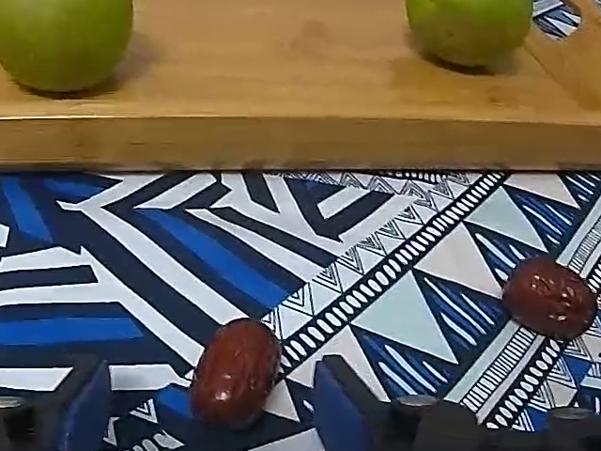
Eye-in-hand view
1. Against the wooden tray at <269, 46>, is the small red date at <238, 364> down or up in the picture?
A) up
B) down
B)
2. Is the small red date farther from the camera than the wooden tray at <269, 46>? Choose farther if so, closer if not.
A) farther
B) closer
B)
3. Does the small red date measure more than 5 centimetres in width?
A) No
B) Yes
A)
